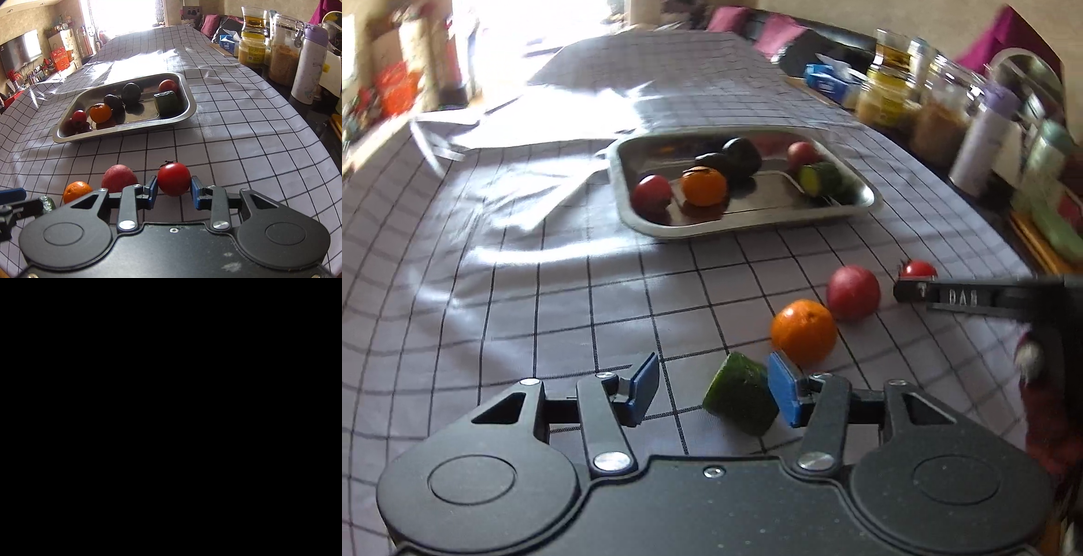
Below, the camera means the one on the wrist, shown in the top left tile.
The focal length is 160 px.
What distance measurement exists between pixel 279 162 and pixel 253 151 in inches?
1.62

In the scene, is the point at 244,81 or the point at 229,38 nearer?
the point at 244,81

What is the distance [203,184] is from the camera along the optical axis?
0.574 feet

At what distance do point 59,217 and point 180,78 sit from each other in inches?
11.98

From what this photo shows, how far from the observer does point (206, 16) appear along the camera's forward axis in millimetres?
3006

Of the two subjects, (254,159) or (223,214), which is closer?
(223,214)

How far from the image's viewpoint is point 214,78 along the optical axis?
35.2 centimetres

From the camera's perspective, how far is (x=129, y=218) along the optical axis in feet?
0.199

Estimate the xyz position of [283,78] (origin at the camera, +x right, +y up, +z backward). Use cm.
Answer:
(27.9, 16.2, -32.2)

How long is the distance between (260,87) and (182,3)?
4132 millimetres

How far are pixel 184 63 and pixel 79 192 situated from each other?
1.313ft

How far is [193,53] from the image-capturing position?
1.753 ft

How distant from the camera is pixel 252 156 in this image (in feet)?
0.639

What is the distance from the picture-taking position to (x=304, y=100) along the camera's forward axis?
0.879ft

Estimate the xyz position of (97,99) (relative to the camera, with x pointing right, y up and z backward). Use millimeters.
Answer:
(-179, 95, -327)

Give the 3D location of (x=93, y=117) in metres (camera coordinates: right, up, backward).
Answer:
(-0.150, 0.042, -0.262)

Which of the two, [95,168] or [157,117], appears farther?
[157,117]

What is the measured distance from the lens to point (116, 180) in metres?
0.150

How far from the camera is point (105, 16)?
304.3cm

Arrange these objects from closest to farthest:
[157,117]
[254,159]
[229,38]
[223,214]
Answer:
[223,214]
[254,159]
[157,117]
[229,38]

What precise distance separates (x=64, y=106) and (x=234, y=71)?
0.478 meters

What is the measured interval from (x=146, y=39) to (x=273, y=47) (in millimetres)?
639

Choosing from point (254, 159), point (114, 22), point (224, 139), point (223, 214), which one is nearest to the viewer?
point (223, 214)
